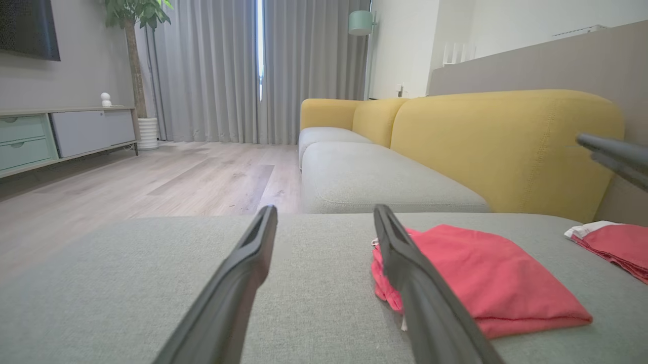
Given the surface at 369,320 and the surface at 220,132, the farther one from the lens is the surface at 220,132.
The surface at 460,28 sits 169 cm from the camera.
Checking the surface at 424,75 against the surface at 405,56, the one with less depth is the surface at 424,75.
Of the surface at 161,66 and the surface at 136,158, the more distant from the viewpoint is the surface at 161,66.
